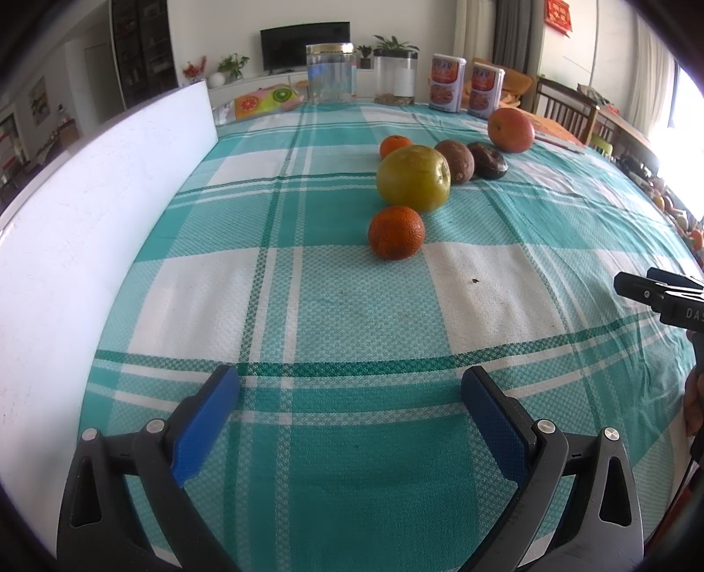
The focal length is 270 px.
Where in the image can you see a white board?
(88, 211)

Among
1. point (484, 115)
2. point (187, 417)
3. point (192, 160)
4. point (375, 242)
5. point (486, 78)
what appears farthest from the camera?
point (484, 115)

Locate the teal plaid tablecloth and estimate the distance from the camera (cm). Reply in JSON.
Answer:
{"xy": [352, 308], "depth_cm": 13.6}

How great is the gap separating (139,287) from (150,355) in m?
0.059

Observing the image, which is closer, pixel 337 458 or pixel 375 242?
pixel 337 458

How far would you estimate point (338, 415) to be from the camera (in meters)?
0.103

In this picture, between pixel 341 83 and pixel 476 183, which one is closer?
pixel 476 183

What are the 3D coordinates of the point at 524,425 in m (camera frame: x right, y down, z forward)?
(0.054, 0.041, 0.063)

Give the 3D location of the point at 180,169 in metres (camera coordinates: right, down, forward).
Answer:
(-0.177, -0.128, 0.224)

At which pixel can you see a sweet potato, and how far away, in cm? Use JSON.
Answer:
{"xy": [456, 159], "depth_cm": 19.0}

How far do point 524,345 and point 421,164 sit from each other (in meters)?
0.121

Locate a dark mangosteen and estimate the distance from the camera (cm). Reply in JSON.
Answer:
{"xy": [487, 159], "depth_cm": 21.5}

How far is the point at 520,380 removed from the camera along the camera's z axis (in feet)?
0.347

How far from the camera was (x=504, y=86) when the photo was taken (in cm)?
145.9

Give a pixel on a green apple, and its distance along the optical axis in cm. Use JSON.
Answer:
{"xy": [414, 177], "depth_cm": 15.5}

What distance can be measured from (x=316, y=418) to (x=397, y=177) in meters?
0.144

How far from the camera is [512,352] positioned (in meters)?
0.115

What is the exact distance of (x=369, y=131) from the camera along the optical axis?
1.006 feet

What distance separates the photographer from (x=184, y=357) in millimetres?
117

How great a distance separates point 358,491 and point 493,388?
0.208 ft

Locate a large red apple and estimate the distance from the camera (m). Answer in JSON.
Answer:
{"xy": [511, 130], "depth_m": 0.259}

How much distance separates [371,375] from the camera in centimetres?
11.4

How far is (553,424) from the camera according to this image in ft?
0.197
